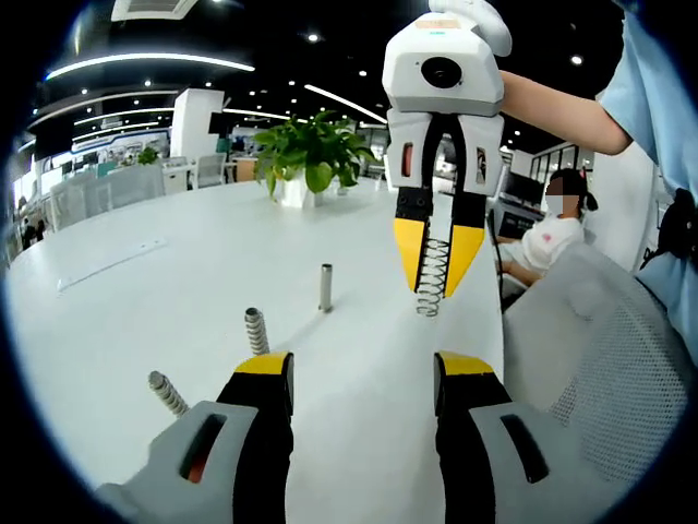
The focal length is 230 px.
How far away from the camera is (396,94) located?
0.119 m

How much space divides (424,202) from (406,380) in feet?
0.499

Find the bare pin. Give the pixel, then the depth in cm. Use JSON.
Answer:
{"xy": [325, 287], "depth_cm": 24.8}

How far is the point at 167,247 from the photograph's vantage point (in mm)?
334

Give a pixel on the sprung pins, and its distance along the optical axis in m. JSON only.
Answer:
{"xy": [256, 329], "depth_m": 0.158}

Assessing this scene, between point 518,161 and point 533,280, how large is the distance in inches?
220.12

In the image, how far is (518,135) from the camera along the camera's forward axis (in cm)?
414.2

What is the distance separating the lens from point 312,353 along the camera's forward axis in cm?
20.0

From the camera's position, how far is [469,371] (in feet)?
0.268

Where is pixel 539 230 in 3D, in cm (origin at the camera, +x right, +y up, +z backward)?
(83.6, 11.1, -82.2)

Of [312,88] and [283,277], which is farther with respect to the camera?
[312,88]

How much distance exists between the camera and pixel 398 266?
0.394 m

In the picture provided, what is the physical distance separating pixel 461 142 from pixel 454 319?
219mm

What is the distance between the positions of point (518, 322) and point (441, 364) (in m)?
0.234

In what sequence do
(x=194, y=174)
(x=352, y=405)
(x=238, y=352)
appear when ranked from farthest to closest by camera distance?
(x=194, y=174)
(x=238, y=352)
(x=352, y=405)

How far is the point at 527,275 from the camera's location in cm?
72.8

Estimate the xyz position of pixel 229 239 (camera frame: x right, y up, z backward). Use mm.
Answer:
(-254, 30, -405)

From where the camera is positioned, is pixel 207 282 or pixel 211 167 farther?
pixel 211 167

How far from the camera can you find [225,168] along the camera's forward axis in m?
2.722
